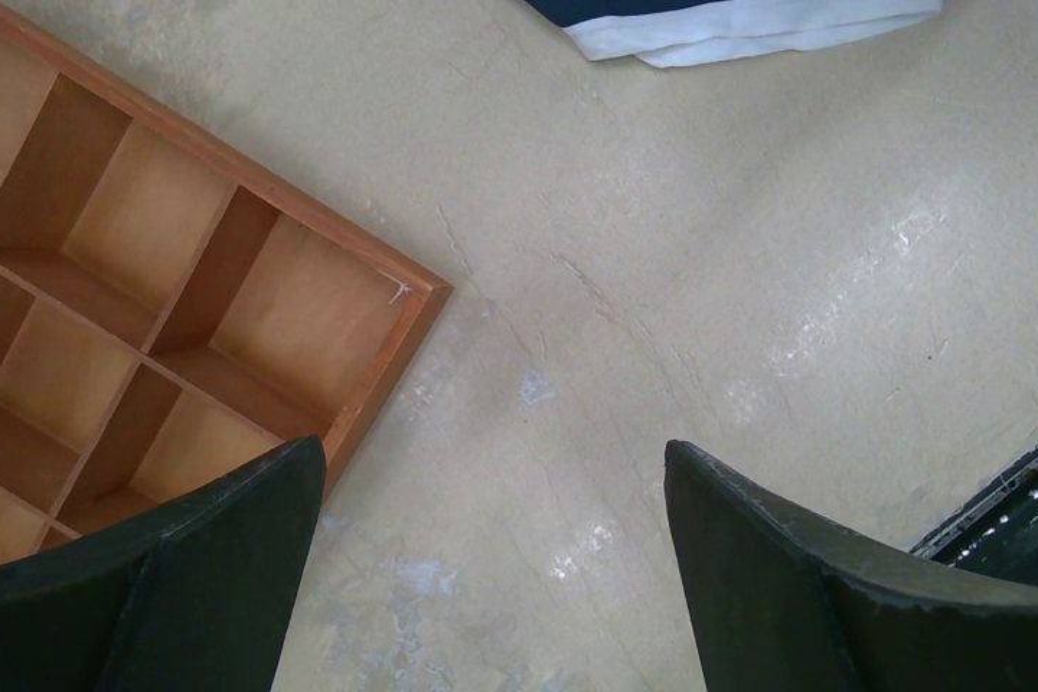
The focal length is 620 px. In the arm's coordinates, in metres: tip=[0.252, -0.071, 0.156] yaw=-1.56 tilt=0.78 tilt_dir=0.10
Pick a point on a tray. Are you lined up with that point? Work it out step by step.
Tray: at (235, 162)
Spot straight below the gripper: (531, 380)
Gap right in the picture ≈ -0.116 m
Gap up in the picture ≈ 0.091 m
Picture right, in the arm's axes = (cos(yaw), sin(yaw)) = (cos(-1.56), sin(-1.56)) = (0.011, -1.000)
Picture up, in the arm's axes = (-sin(yaw), cos(yaw)) = (1.000, 0.011)
Move = gap right × picture right + gap up × picture up = -0.116 × (0.011, -1.000) + 0.091 × (1.000, 0.011) = (0.090, 0.117) m
New position = tip + move = (0.252, -0.071) + (0.090, 0.117) = (0.342, 0.046) m
Length of the move = √(0.090² + 0.117²) = 0.148 m
Lined up (within 0.02 m)? 0.148 ≥ 0.02, so no
